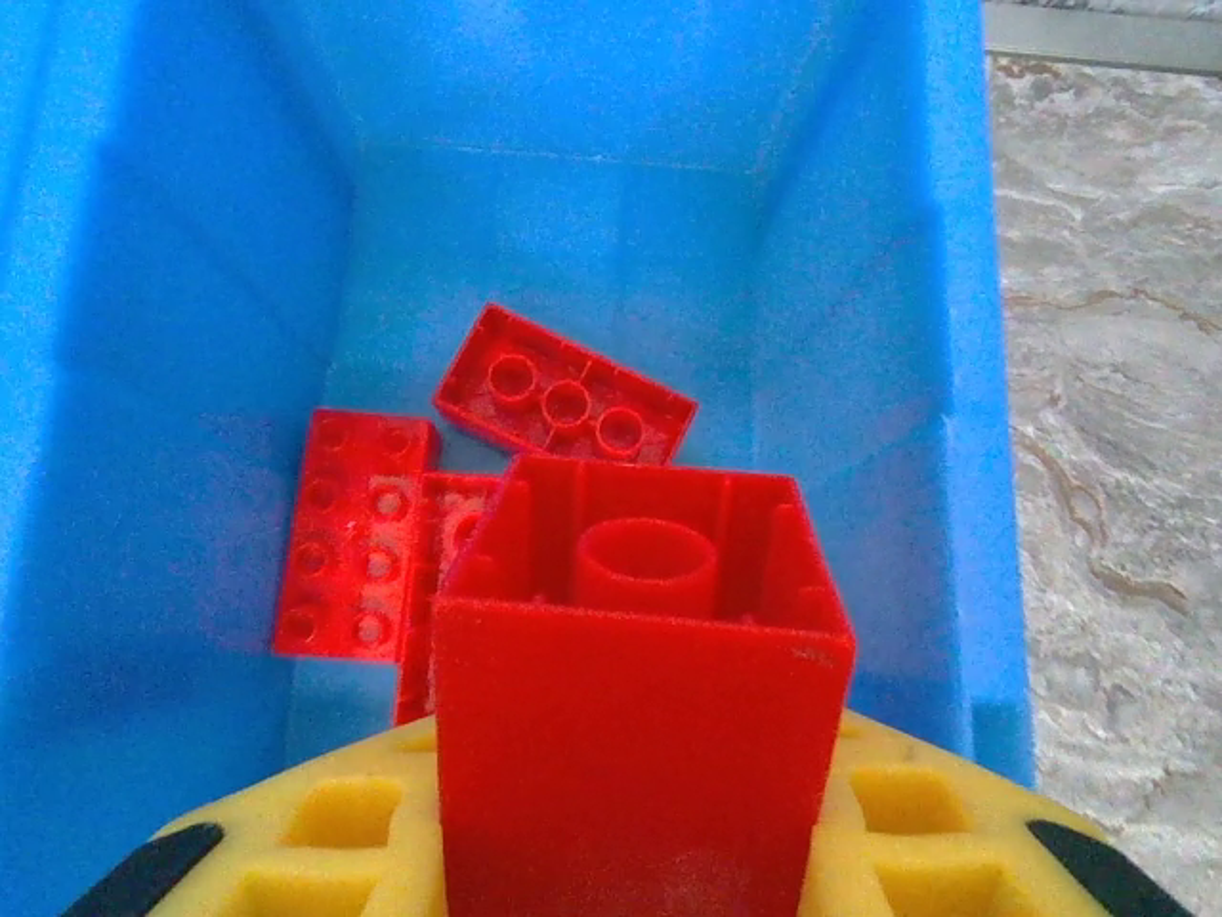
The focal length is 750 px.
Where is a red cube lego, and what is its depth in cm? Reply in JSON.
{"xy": [350, 543], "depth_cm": 19.1}
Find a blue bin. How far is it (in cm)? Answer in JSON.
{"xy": [270, 201], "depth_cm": 16.9}
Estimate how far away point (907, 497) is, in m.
0.13
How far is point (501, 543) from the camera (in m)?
0.07
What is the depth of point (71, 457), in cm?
10.9
